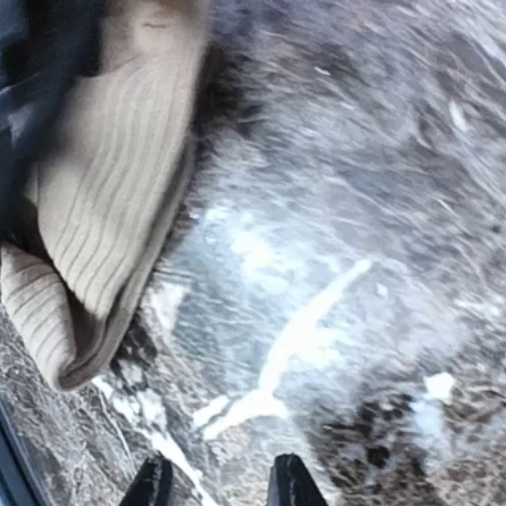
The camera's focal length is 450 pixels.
How far does the arm still need to advance before the fingertips are even with the tan ribbed sock?
Approx. 8.0 cm.
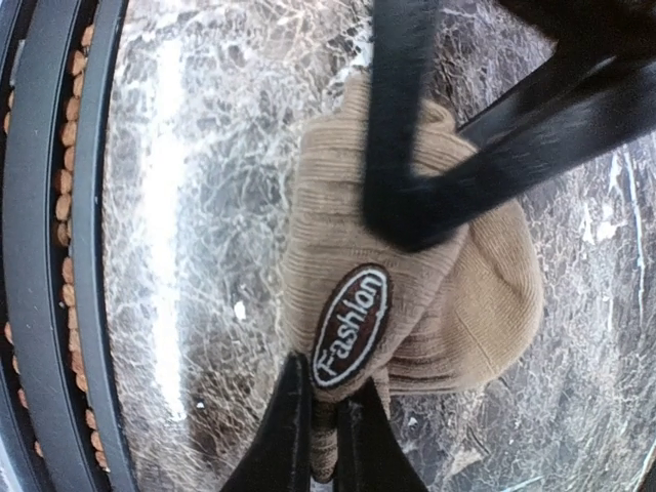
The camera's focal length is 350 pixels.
How far does the arm still need to advance before the fingertips are even with the beige sock at 438,318?
Approx. 1.6 cm.
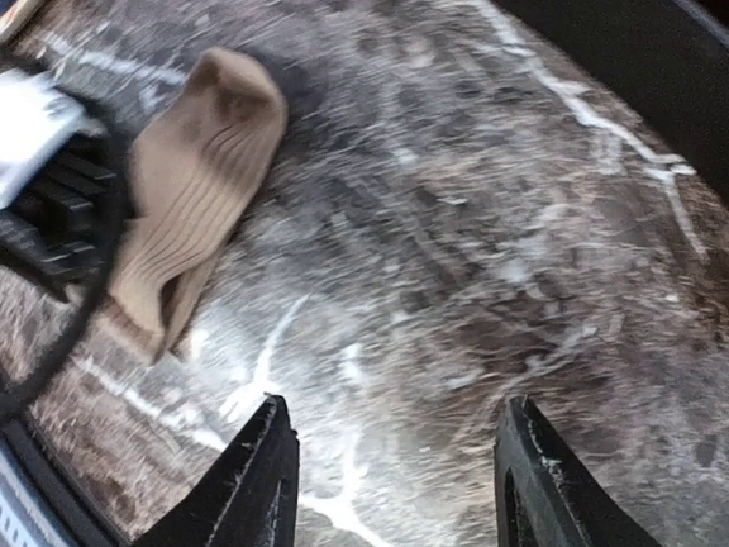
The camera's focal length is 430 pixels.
How far does the arm still need to advance before the fingertips are even with the tan sock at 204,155?
Approx. 14.0 cm.
